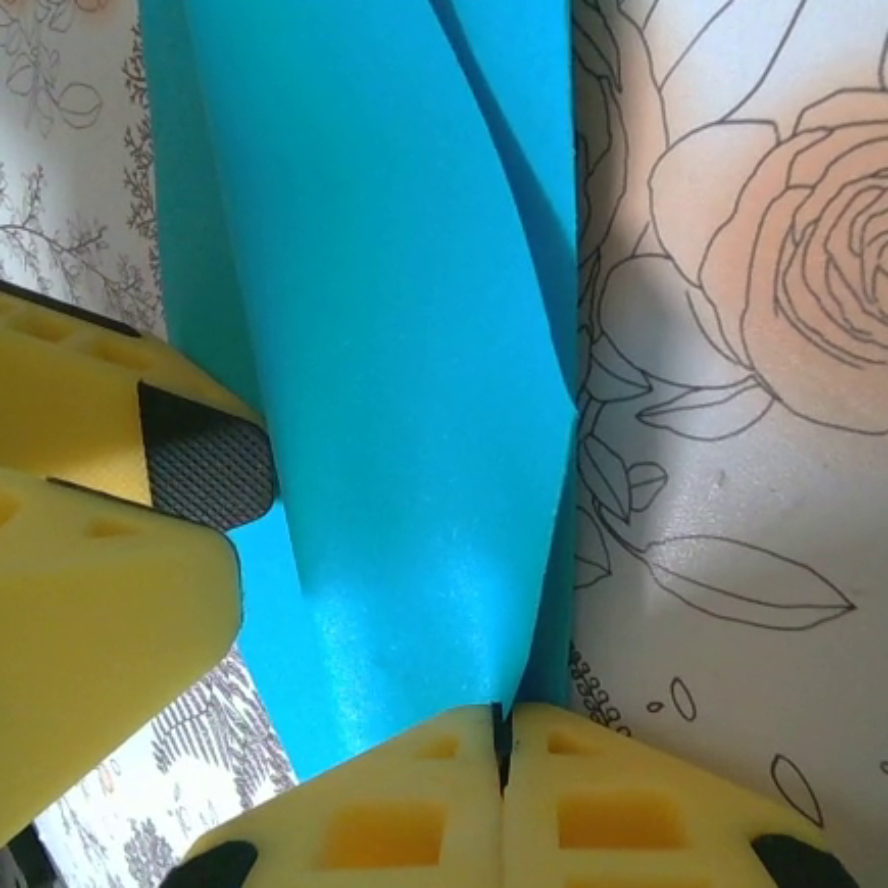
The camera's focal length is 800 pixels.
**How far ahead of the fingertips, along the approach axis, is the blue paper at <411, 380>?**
Counting only the direction the gripper points, the blue paper at <411, 380> is ahead of the jaw tips by 1.8 centimeters.

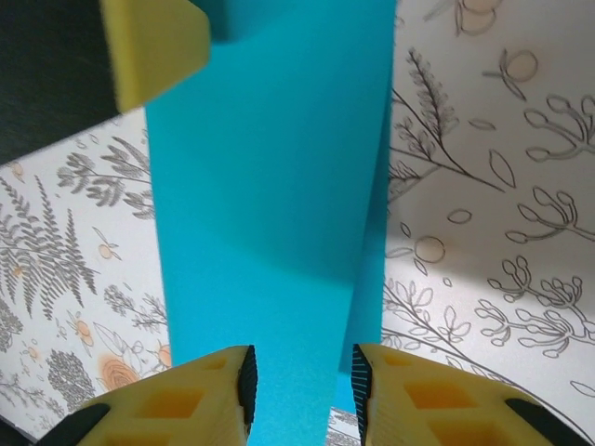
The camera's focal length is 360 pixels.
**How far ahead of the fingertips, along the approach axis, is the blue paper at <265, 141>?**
Counting only the direction the gripper points, the blue paper at <265, 141> is ahead of the jaw tips by 5.8 centimeters.

